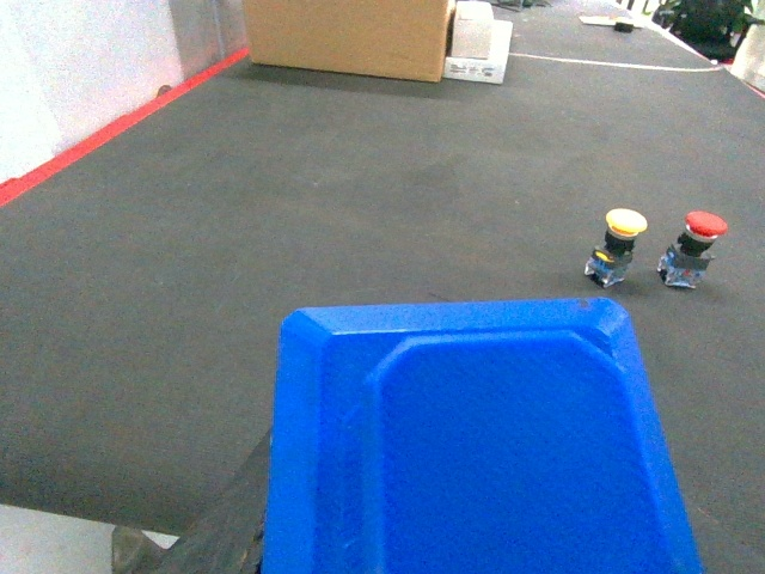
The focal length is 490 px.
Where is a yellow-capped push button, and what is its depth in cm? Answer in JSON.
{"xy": [625, 221], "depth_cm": 48.1}
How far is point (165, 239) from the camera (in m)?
0.566
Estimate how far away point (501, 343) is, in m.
0.063
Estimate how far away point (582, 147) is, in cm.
85.4
